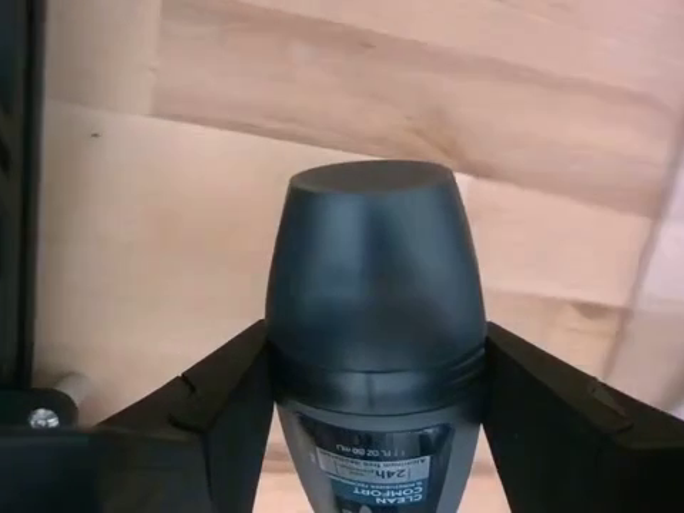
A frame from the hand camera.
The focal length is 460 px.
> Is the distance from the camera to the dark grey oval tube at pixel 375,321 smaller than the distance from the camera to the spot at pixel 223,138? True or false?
True
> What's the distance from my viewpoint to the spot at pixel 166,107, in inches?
6.7 in
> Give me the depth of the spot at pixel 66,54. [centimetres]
16.1 cm
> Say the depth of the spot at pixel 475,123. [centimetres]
18.7 cm
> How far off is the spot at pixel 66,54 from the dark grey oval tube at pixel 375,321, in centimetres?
15.4 cm
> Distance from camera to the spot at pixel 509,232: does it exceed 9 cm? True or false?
True
